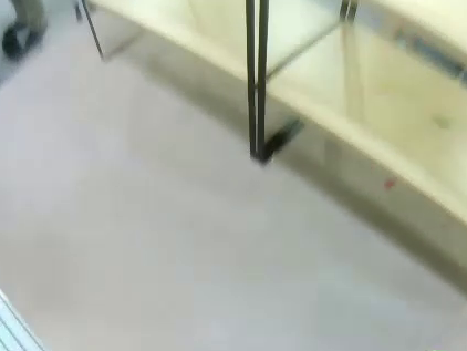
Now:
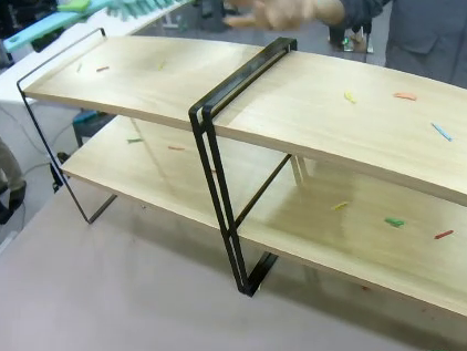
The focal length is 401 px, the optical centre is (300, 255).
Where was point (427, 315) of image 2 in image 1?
[443, 233]
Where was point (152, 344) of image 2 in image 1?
[144, 197]
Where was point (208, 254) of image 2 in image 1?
[226, 113]
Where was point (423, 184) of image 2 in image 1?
out of view
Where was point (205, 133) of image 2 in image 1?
out of view
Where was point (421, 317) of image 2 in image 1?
[436, 233]
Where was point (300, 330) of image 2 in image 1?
[307, 213]
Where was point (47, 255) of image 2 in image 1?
[53, 89]
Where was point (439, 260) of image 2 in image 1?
out of view
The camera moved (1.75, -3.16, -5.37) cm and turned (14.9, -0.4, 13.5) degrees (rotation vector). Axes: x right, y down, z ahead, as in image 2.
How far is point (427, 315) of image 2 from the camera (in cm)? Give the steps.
Same point in image 1: (443, 233)
Lens distortion: too large to triangulate
Estimated depth ≈ 63.6 cm
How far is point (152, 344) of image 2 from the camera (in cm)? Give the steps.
Same point in image 1: (144, 197)
Lens distortion: too large to triangulate
Estimated depth ≈ 62.3 cm
